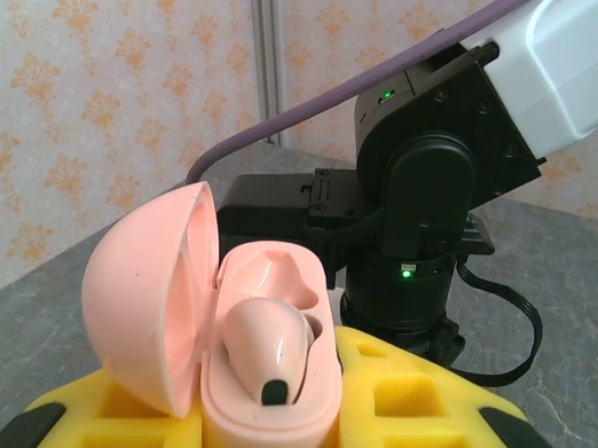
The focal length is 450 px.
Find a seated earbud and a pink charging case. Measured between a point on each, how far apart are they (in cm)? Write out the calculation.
Seated earbud: pixel (267, 333), depth ≈ 6.0 cm
Pink charging case: pixel (158, 297), depth ≈ 5.5 cm
Gap in the image plane ≈ 1.5 cm
Depth gap = 6.0 - 5.5 = 0.5 cm
Distance = √(gap in the image plane² + depth gap²) = √(1.5² + 0.5²) = 1.6 cm
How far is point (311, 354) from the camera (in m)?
0.07
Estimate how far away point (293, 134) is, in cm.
88.5
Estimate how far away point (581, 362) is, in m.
0.39
